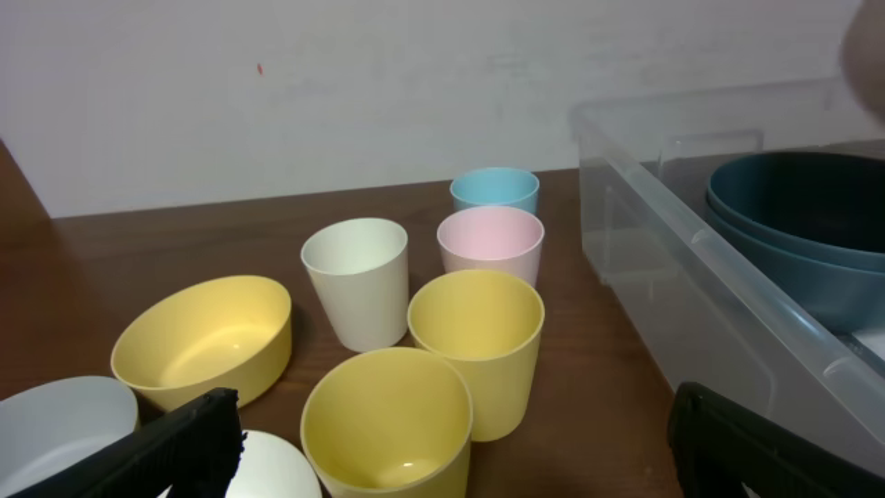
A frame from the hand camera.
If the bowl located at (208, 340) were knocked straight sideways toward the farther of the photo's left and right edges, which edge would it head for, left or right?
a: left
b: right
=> b
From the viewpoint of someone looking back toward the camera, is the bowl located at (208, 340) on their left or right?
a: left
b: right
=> b
